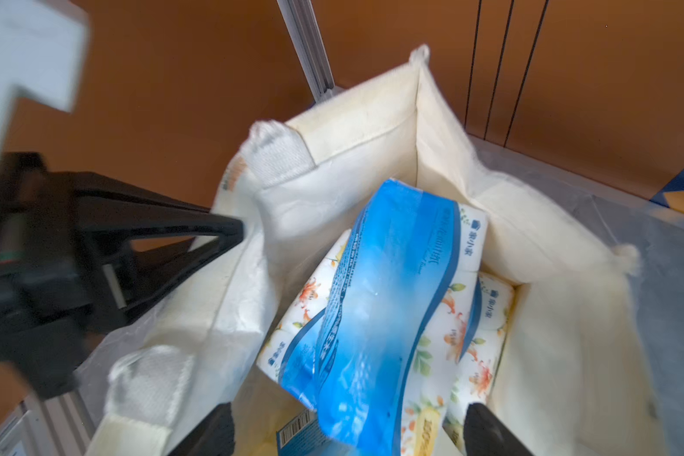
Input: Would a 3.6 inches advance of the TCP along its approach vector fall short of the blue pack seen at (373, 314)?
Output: no
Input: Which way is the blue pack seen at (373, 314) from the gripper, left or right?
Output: right
